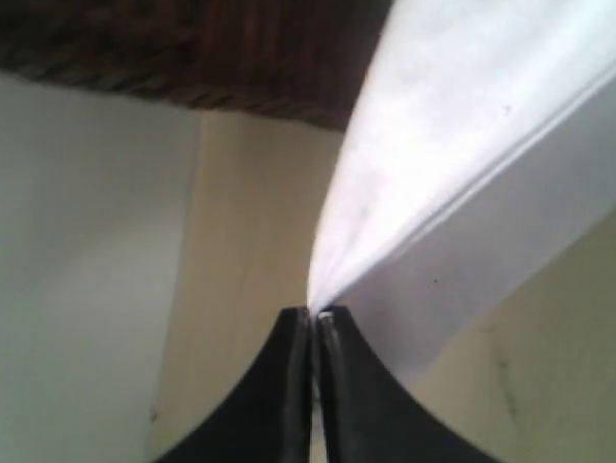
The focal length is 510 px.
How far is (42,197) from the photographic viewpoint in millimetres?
410

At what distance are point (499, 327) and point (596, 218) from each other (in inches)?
3.69

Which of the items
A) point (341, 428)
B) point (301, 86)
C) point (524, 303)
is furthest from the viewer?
point (524, 303)

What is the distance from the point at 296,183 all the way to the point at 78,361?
0.886ft

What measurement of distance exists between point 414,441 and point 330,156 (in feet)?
1.170

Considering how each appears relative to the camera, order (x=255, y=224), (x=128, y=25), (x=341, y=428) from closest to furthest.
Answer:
(x=341, y=428)
(x=128, y=25)
(x=255, y=224)

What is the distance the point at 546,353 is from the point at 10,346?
0.411 metres

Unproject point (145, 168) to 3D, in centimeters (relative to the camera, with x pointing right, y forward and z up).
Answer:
(-15.3, 47.9, 6.0)

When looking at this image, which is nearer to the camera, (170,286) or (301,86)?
(301,86)

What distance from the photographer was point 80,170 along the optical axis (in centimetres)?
42.8

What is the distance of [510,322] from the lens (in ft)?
1.073

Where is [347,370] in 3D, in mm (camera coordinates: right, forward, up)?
(7, 88, -24)

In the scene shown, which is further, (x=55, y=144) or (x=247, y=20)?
(x=55, y=144)

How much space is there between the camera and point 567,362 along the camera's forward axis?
1.007 ft

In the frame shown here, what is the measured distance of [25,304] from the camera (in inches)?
16.90

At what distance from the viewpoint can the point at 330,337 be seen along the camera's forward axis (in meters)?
0.100

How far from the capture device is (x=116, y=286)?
49.4cm

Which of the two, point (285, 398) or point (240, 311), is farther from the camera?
point (240, 311)

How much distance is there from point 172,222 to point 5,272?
0.158 m

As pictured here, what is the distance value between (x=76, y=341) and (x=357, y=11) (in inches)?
15.78

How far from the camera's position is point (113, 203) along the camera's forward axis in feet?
1.518

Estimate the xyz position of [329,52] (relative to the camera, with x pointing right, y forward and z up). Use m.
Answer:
(0.010, 0.226, 0.081)

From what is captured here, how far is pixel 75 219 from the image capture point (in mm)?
438
